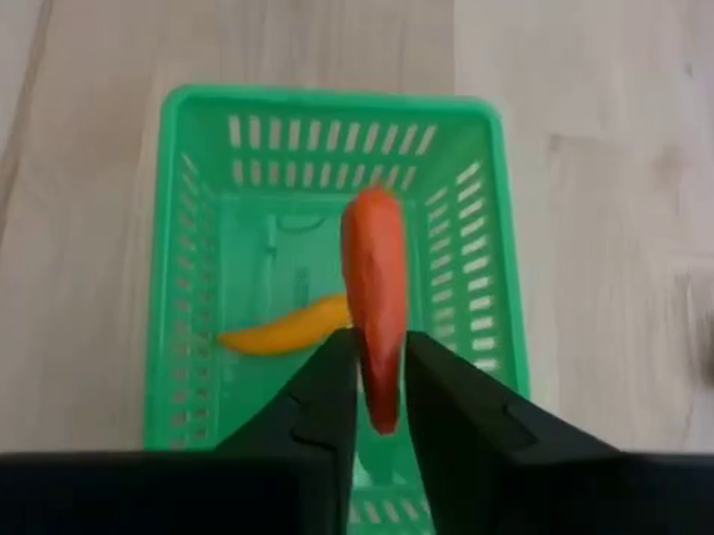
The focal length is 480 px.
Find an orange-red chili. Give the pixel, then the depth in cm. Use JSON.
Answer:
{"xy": [375, 318], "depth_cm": 10.3}

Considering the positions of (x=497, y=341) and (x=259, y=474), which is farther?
(x=497, y=341)

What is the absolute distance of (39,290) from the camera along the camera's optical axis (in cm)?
18.1

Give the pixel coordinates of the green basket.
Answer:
[335,259]

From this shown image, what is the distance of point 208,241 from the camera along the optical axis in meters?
0.185

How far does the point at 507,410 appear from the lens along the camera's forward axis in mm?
71

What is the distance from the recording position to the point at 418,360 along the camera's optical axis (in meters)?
0.093

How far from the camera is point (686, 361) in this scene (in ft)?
0.739

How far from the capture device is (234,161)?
18.2 cm

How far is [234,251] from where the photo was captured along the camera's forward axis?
0.642 feet

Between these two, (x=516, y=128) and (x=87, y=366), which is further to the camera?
(x=516, y=128)

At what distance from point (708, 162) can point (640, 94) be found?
49 millimetres

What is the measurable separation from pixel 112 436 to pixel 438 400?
0.477 ft

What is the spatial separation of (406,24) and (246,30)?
3.11 inches

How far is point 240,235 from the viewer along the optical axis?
7.77 inches

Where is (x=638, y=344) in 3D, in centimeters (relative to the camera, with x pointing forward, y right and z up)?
(22.3, 12.8, -3.5)

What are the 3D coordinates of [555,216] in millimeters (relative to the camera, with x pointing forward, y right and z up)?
(230, 93, 24)

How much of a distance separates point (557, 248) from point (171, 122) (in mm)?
173

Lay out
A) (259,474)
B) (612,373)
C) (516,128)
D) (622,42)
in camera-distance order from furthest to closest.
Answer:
1. (622,42)
2. (516,128)
3. (612,373)
4. (259,474)
